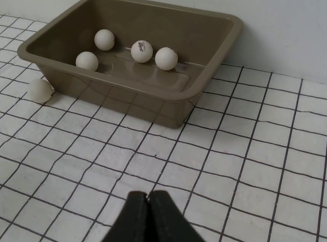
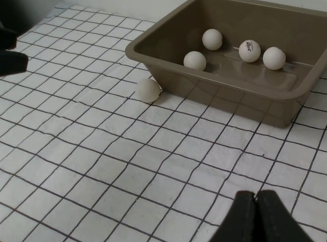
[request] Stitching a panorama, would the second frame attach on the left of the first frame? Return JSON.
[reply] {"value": "yes"}
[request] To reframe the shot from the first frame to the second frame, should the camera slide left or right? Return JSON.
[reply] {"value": "left"}
